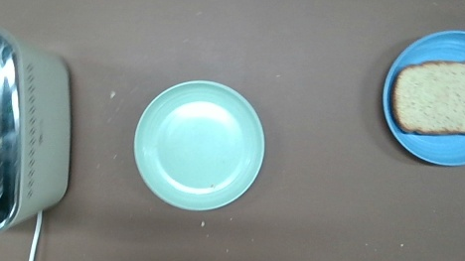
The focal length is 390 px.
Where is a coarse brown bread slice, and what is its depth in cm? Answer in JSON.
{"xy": [442, 97], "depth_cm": 55.9}
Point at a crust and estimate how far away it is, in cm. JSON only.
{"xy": [404, 127], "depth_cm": 56.8}
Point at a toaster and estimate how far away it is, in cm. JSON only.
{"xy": [7, 87], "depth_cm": 44.5}
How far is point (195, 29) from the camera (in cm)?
60.6
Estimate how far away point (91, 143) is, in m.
0.624
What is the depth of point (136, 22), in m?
0.611
